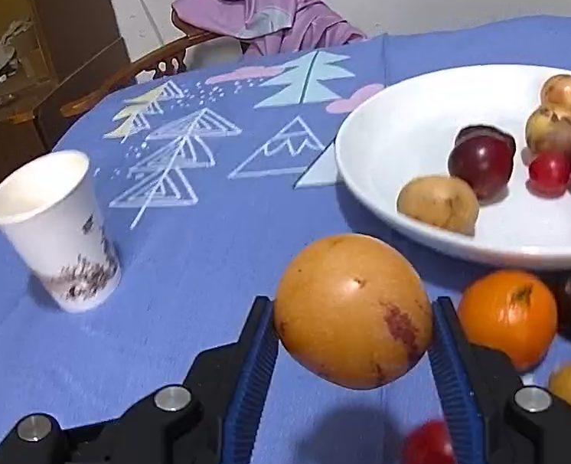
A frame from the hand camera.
Depth reading at the spot at (x=89, y=244)? (in mm) Leave out the unit.
269
How far off is the spot at (x=39, y=391) from the spot at (x=313, y=87)? (in mm) Leave out the unit.
383
Can you tell how far the spot at (x=151, y=419) is from the camera? (in mm) Leave out the unit.
78
What's the range from the camera to the spot at (x=446, y=380)? (in mm) Leave out the unit.
96
What's the camera depth reading for the spot at (x=88, y=5)? (in mm) Leave out the unit.
1146
Give me the depth of the spot at (x=39, y=391). (in mm) Leave out the unit.
236
